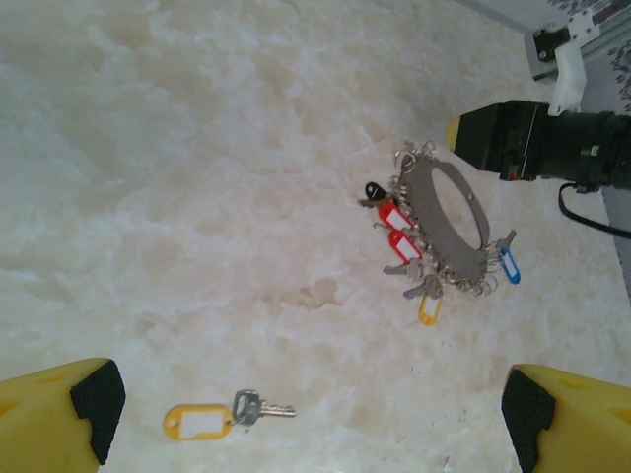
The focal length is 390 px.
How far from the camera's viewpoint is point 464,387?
411mm

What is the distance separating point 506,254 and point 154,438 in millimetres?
441

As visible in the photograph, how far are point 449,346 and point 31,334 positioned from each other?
1.220 feet

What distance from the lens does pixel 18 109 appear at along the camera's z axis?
0.880ft

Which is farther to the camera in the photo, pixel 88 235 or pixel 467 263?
pixel 467 263

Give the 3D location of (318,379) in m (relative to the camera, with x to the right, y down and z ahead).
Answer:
(0.009, 0.120, 0.332)

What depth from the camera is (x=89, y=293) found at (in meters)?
0.26

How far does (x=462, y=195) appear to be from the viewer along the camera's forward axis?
48.1cm

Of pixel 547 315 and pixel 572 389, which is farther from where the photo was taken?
pixel 547 315

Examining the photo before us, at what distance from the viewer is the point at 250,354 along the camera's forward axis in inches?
12.16

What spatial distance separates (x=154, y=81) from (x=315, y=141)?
15.5 centimetres

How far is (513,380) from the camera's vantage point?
91 mm

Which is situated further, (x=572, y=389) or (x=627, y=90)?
(x=627, y=90)

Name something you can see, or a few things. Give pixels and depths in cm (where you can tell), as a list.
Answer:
- large grey metal oval keyring (424,197)
- blue tag (509,266): 49.1 cm
- yellow plastic tag (212,421): 28.2 cm

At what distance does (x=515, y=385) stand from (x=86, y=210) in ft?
0.93

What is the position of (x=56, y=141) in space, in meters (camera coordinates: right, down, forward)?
(-0.181, -0.071, 0.275)

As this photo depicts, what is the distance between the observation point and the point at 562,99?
0.31m

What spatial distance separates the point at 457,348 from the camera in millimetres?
418
